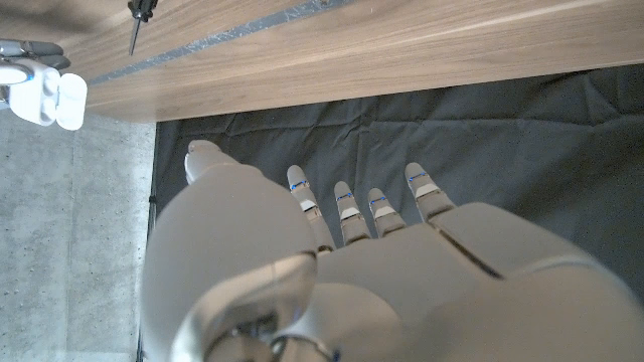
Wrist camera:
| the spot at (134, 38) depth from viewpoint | 320 millimeters. |
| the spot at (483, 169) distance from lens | 430 millimeters. |
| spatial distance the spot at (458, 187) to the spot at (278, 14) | 421 millimeters. |
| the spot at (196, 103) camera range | 585 millimeters. |
